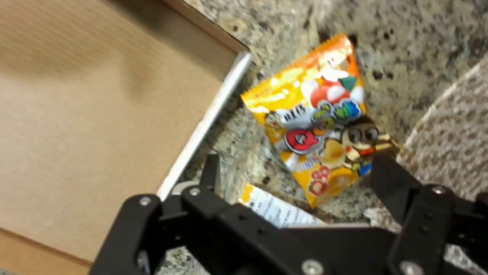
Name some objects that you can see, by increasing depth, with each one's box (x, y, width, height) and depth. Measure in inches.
1. orange candy packet: [241, 34, 157, 173]; 8.2 in
2. beige woven placemat: [365, 57, 123, 217]; 10.0 in
3. cardboard box: [0, 0, 247, 275]; 12.1 in

